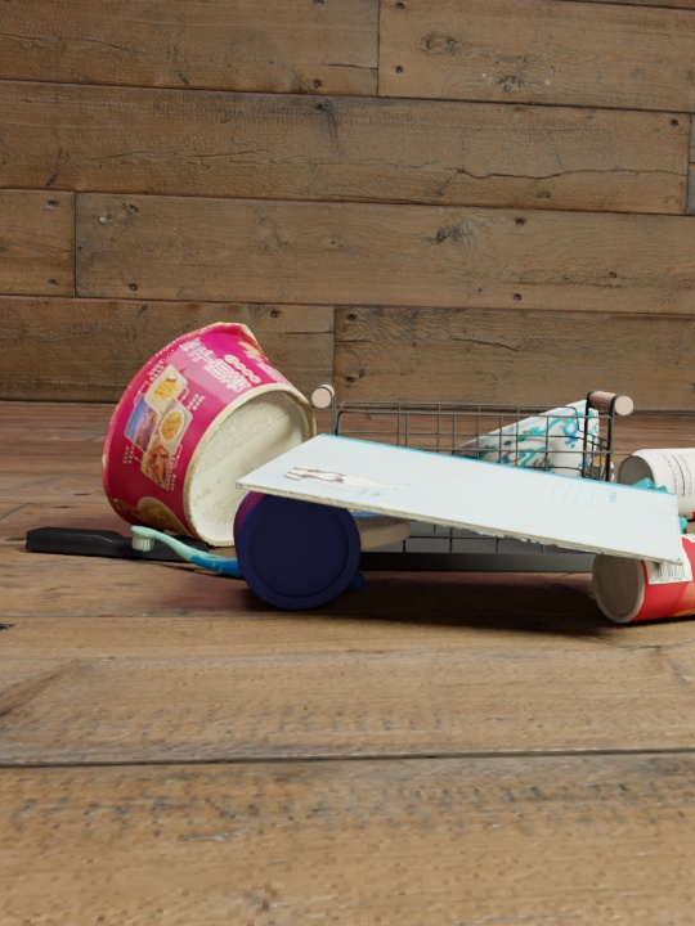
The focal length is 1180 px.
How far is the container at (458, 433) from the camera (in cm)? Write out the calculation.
Opposite edges: (314, 398), (632, 409)
Actual size ≈ 25.0 cm
Apparent size = √((632 − 314)² + (409 − 398)²) = 318 px
Depth = focal length × actual size / apparent size = 1180 × 25.0 / 318 = 92.8 cm
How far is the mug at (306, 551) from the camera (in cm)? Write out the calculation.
Opposite edges: (234, 548), (363, 548)
Actual size ≈ 8.2 cm
Apparent size = 363 − 234 = 129 px
Depth = focal length × actual size / apparent size = 1180 × 8.2 / 129 = 75.0 cm
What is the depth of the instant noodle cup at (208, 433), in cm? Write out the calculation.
Opposite edges: (253, 334), (117, 514)
Actual size ≈ 17.9 cm
Apparent size = √((253 − 117)² + (514 − 334)²) = 226 px
Depth = focal length × actual size / apparent size = 1180 × 17.9 / 226 = 93.5 cm
